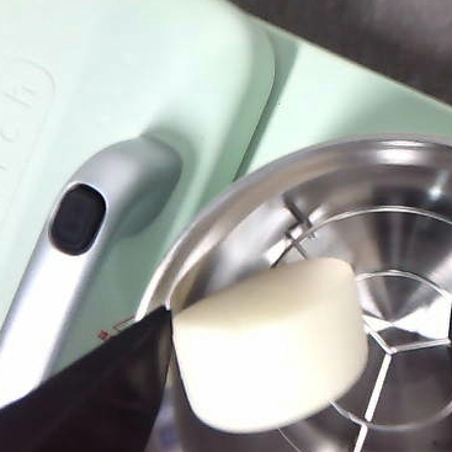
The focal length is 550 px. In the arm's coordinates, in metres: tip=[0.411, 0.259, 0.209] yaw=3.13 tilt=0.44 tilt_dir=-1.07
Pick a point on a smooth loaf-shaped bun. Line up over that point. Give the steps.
Smooth loaf-shaped bun: pixel (275, 346)
Going straight down, the gripper lands at: (343, 291)
Error right in the image ≈ -0.016 m
Error up in the image ≈ -0.013 m
Image right, in the arm's axes = (cos(yaw), sin(yaw)) = (cos(3.13), sin(3.13)) = (-1.000, 0.012)
Image up, in the arm's axes = (-sin(yaw), cos(yaw)) = (-0.012, -1.000)
Move = error right × image right + error up × image up = -0.016 × (-1.000, 0.012) + (-0.013) × (-0.012, -1.000) = (0.016, 0.013) m
Target = tip + move = (0.411, 0.259) + (0.016, 0.013) = (0.427, 0.272) m
Distance to move = √(0.016² + 0.013²) = 0.021 m
Lined up before moving (within 0.02 m)? 0.021 ≥ 0.02, so no
